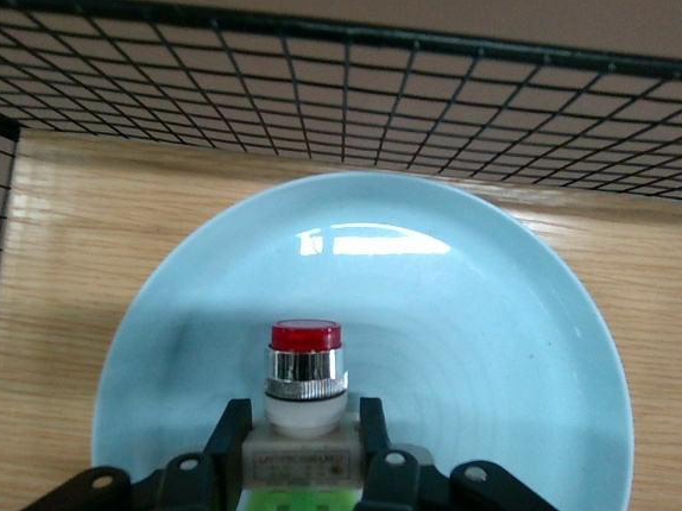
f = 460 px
What's the depth to the plate @ column 485, row 341?
7.0 inches
Could you figure out which of the red button @ column 304, row 372 and pixel column 555, row 420 is farther away?
pixel column 555, row 420
closer one? pixel column 397, row 11 / pixel column 439, row 147
pixel column 439, row 147
dist the red button @ column 304, row 372 to the plate @ column 485, row 341?
3.0 inches
How far away does pixel column 644, row 27 sit from the point where this was shot?
8.6 inches
I'm checking: pixel column 544, row 336 further than 4 inches from the camera? Yes or no?
yes
